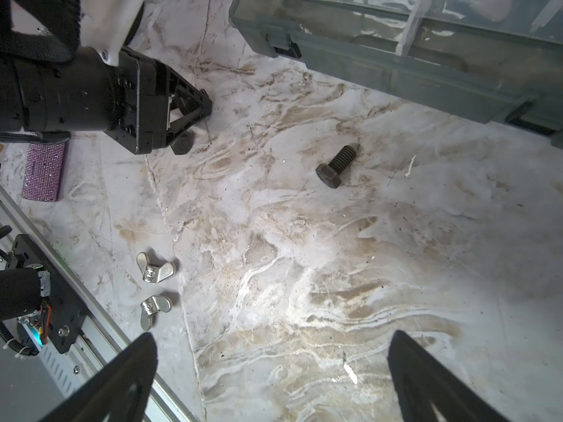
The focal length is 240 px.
The z-distance from the camera to pixel column 187, row 182 is 27.3 cm.
Between pixel column 145, row 23 and pixel column 554, row 91, the lens is nearest to pixel column 554, row 91.
Pixel column 366, row 324 sits 20.0 cm from the camera.
The distance from pixel column 515, row 45 to pixel column 104, row 144 is 44.9 cm.
The Euclidean distance from pixel column 554, row 91 to pixel column 187, row 182 measures 29.5 cm.
Of pixel column 104, row 144 and pixel column 515, row 45, nearest the camera position is pixel column 515, row 45.
